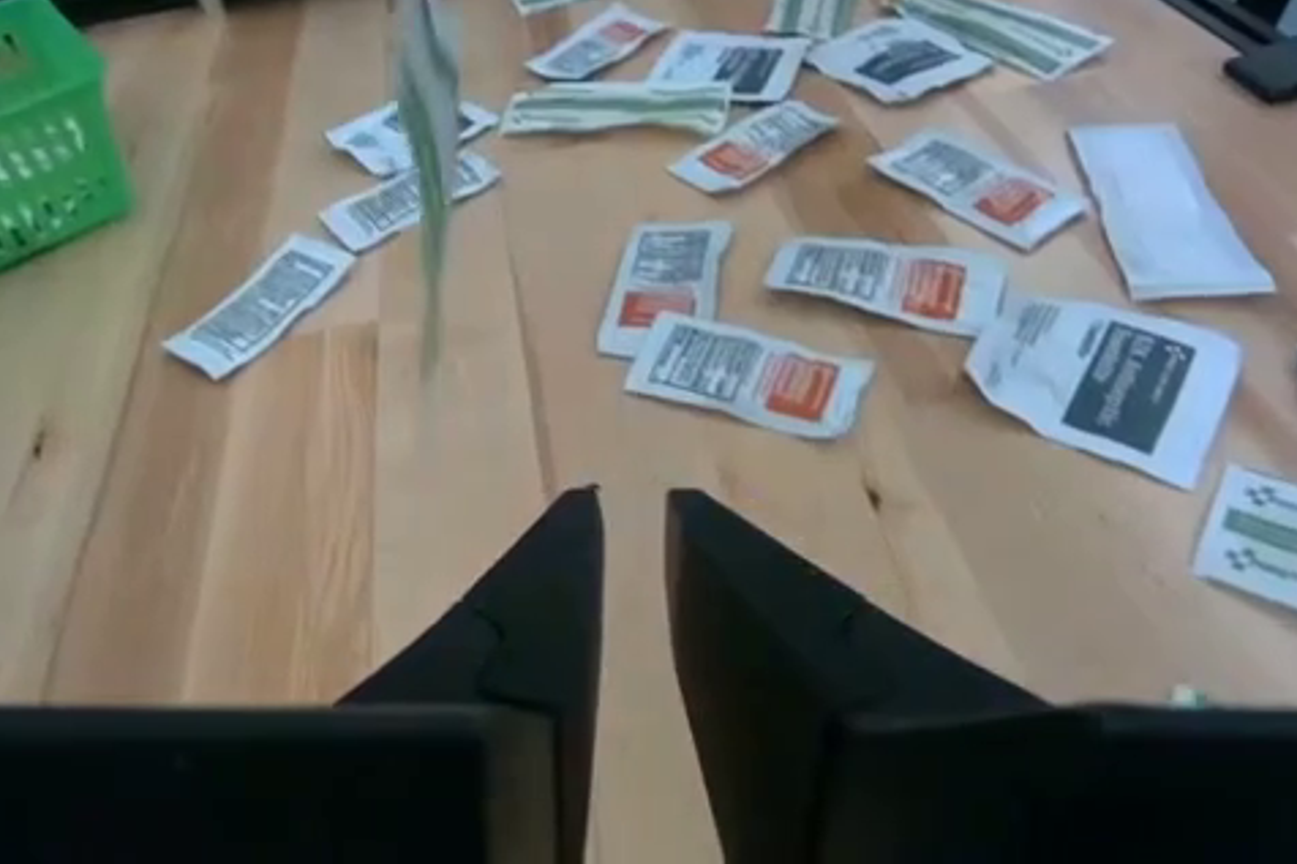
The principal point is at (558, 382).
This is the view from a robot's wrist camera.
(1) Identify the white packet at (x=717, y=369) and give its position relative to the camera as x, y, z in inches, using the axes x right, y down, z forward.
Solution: 1.8, -0.1, 9.6
